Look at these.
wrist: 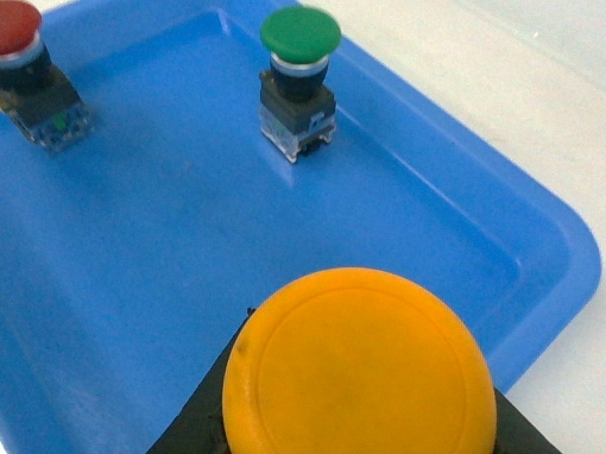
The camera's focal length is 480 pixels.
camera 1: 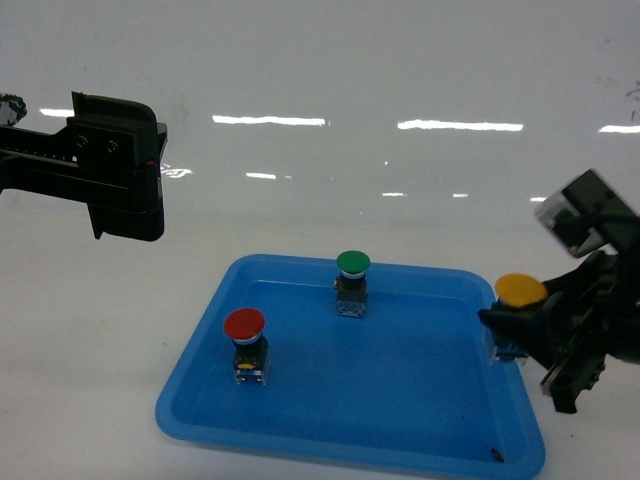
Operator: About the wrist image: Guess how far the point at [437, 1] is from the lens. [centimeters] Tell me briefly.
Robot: 37.4cm.
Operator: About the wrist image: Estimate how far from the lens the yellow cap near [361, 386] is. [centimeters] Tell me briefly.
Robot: Depth: 6.6cm.
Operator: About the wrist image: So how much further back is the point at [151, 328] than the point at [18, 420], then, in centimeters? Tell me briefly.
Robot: 4.2cm behind.
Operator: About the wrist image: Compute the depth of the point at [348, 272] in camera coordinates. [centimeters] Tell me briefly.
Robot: Around 7.7cm.
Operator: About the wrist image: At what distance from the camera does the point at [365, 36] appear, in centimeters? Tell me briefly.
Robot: The depth is 34.1cm.
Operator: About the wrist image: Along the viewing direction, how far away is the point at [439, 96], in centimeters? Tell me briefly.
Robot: It's about 30.9cm away.
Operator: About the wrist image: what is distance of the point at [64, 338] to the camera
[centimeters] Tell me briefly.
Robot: Around 20.9cm.
